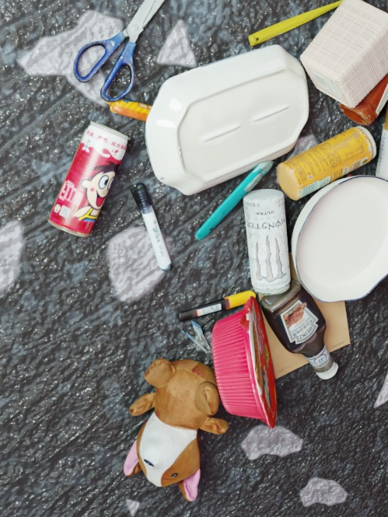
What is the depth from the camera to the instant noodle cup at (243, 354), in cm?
103.0
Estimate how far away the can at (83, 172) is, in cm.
86.6
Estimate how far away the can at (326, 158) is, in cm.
104.3
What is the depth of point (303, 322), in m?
1.106
